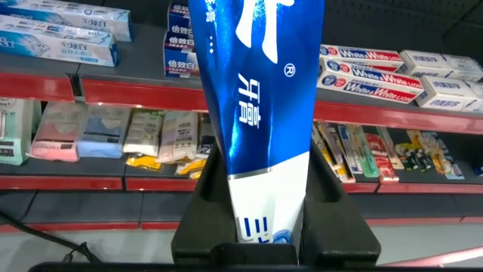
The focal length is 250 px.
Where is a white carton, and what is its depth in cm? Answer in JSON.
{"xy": [346, 78], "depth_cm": 45.3}
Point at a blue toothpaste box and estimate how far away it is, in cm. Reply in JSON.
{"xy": [179, 53], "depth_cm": 37.1}
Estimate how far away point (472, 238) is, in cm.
141.8
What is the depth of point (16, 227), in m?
0.981
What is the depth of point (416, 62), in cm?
53.8
